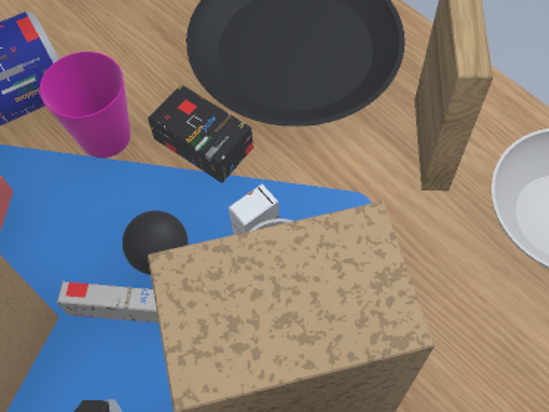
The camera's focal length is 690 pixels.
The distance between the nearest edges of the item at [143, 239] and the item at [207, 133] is 1.9 in.
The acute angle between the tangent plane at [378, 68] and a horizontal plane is 31°.
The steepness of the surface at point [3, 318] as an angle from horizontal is 90°.
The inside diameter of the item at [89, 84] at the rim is 2.1 in.
